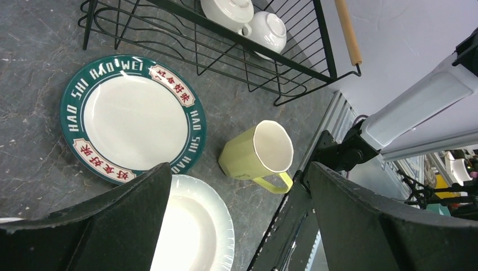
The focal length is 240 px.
- remaining gripper advance to the white plate at pixel x=194, y=247: 2.0 cm
- sideways offset of the white plate at pixel x=194, y=247 from fingertips: 6.8 cm to the left
- the teal-rimmed plate at pixel x=133, y=118 depth along approach from fingertips: 16.7 cm
- fingertips → the white mug at pixel x=266, y=30: 44.9 cm
- the teal-rimmed plate at pixel x=133, y=118 left/right from fingers: 15.7 cm to the left
